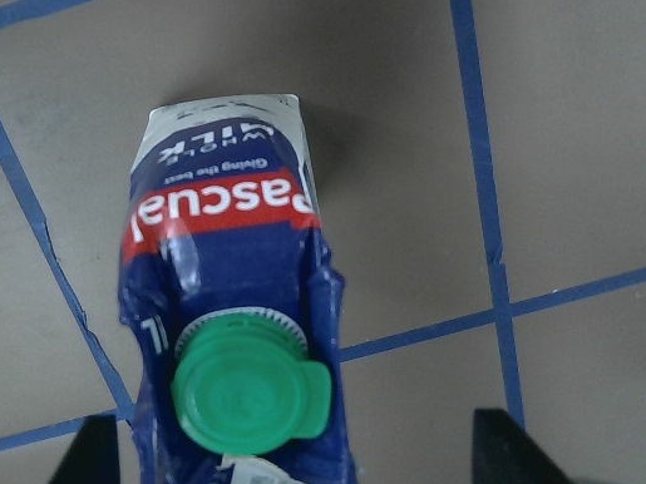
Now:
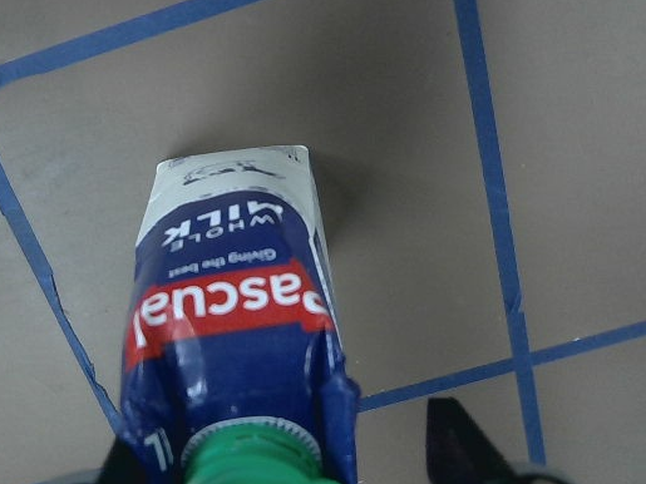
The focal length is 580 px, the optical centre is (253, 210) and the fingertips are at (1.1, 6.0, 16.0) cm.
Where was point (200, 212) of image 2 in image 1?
[194, 134]
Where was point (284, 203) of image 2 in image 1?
[274, 128]
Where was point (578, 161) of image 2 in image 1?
[560, 114]
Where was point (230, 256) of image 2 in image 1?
[223, 165]
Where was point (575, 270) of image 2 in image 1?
[555, 223]
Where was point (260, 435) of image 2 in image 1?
[250, 322]
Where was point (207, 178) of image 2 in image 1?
[200, 112]
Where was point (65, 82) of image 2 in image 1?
[60, 27]
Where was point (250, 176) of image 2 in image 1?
[242, 109]
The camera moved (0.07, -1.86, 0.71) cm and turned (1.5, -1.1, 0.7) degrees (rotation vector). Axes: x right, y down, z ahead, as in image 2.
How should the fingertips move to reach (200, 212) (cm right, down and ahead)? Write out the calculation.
Same point in image 1: (194, 134)
Lens distortion: small
With the camera's turn undone = (194, 134) rotated by (-1.5, 1.1, -0.7) degrees = (205, 150)
Parallax in y = 150 − 212 = -62 px
Pixels from centre = 150 − 210 = -60 px
Depth = (focal length × move down − pixels from centre × move ahead) / parallax = (580 × (-1.86) − (-60) × 0.71) / (-62) = (-1078.8 − (-42.6)) / (-62) = -1036.2 / (-62) = 16.7 cm
Right of the camera = (x − centre x) × depth / focal length = (200 − 253) × 16.7 / 580 = -1.5 cm
Down from the camera = (y − centre y) × depth / focal length = (212 − 210) × 16.7 / 580 = 0.1 cm
Offset = (right, down, depth) − fingertips = (-1.5, 0.1, 16.7) − (1.1, 6.0, 16.0) = (-2.6, -5.9, 0.7) cm
Between the fingers? no
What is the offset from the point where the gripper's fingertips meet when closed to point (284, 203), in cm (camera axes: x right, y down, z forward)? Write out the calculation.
Same point in image 1: (274, 128)
Lens distortion: small
With the camera's turn undone = (274, 128) rotated by (-1.5, 1.1, -0.7) degrees = (284, 143)
Parallax in y = 143 − 203 = -60 px
Pixels from centre = 143 − 210 = -67 px
Depth = (focal length × move down − pixels from centre × move ahead) / parallax = (580 × (-1.86) − (-67) × 0.71) / (-60) = (-1078.8 − (-47.57)) / (-60) = -1031.23 / (-60) = 17.2 cm
Right of the camera = (x − centre x) × depth / focal length = (284 − 253) × 17.2 / 580 = 0.9 cm
Down from the camera = (y − centre y) × depth / focal length = (203 − 210) × 17.2 / 580 = -0.2 cm
Offset = (right, down, depth) − fingertips = (0.9, -0.2, 17.2) − (1.1, 6.0, 16.0) = (-0.2, -6.2, 1.2) cm
Between the fingers? no
